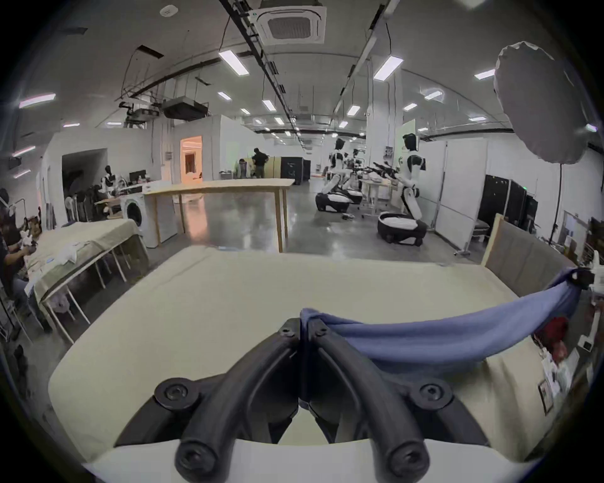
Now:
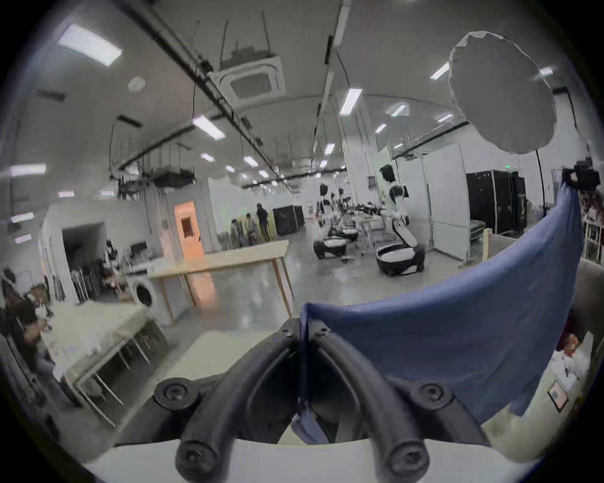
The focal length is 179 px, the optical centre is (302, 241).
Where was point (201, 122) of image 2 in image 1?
[227, 56]
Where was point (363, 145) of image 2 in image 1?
[389, 115]
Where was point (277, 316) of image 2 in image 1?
[268, 250]
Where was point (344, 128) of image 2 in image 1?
[374, 94]
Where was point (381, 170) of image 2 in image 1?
[404, 137]
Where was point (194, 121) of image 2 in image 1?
[221, 53]
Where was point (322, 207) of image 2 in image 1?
[334, 160]
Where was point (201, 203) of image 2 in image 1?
[209, 140]
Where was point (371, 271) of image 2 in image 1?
[369, 232]
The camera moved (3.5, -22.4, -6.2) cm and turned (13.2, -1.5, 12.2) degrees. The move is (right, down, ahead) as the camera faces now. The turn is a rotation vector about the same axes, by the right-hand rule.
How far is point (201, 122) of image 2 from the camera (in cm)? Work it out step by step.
Same point in image 1: (227, 56)
Lens distortion: too large to triangulate
Depth ≈ 286.0 cm
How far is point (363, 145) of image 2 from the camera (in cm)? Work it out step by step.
Same point in image 1: (389, 115)
Lens distortion: too large to triangulate
Depth ≈ 511.0 cm
